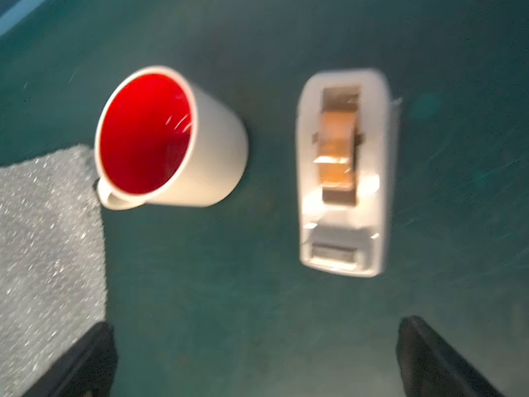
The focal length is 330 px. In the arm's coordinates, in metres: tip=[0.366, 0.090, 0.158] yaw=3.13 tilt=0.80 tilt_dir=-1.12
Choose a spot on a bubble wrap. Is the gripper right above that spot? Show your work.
Bubble wrap: pixel (16, 233)
Where the gripper would land: (338, 297)
Error right in the picture ≈ -0.357 m
Error up in the picture ≈ 0.044 m
Picture right, in the arm's axes = (cos(yaw), sin(yaw)) = (cos(3.13), sin(3.13)) = (-1.000, 0.012)
Picture up, in the arm's axes = (-sin(yaw), cos(yaw)) = (-0.012, -1.000)
Move = error right × picture right + error up × picture up = -0.357 × (-1.000, 0.012) + 0.044 × (-0.012, -1.000) = (0.356, -0.048) m
Target = tip + move = (0.366, 0.090) + (0.356, -0.048) = (0.722, 0.042) m
Distance to move = √(0.356² + (-0.048)²) = 0.359 m
Lined up (within 0.02 m)? 0.359 ≥ 0.02, so no
